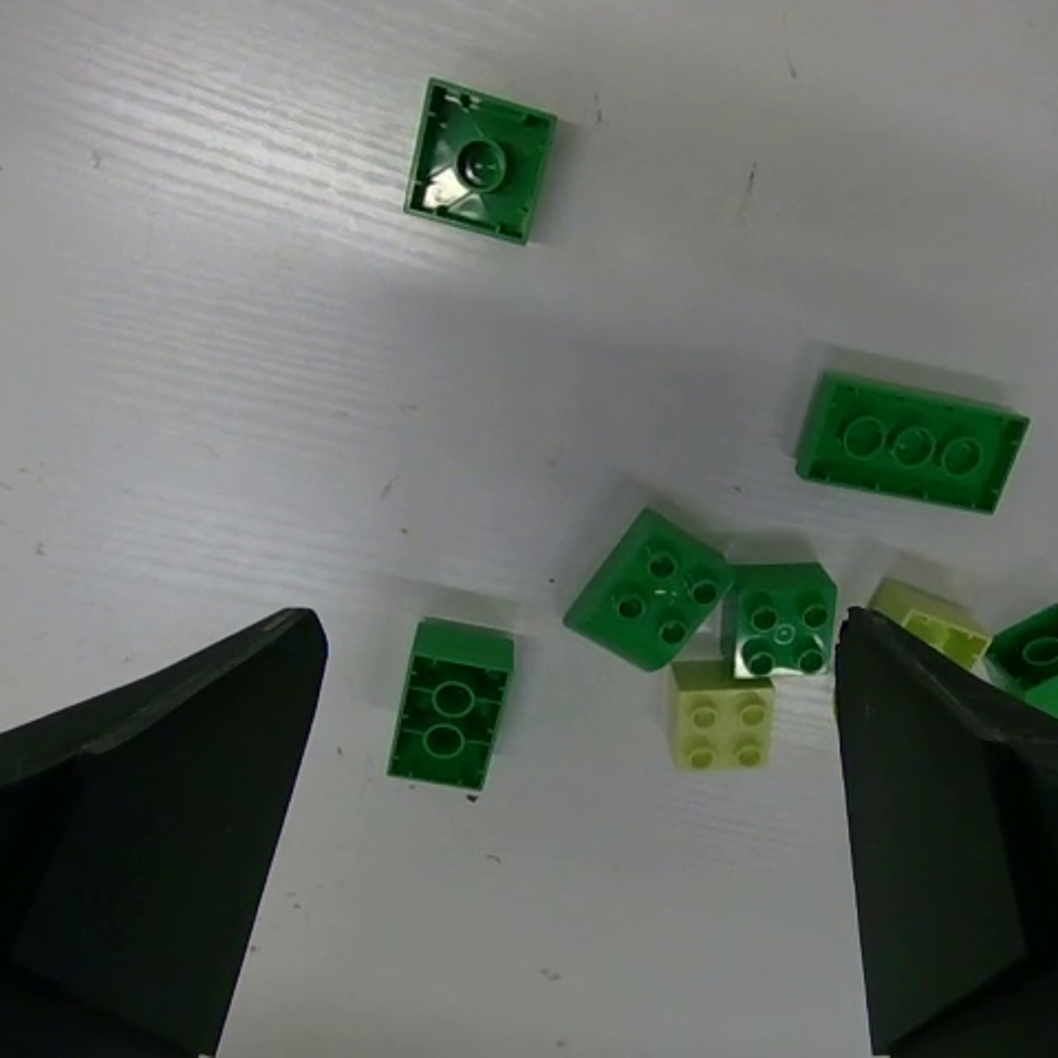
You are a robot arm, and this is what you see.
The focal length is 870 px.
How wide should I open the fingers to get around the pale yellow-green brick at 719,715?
Looks like 3.3 cm.
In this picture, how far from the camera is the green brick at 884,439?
The camera is 25.7 cm from the green brick at 884,439.
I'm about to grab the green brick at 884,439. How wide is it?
That'd be about 3.3 cm.
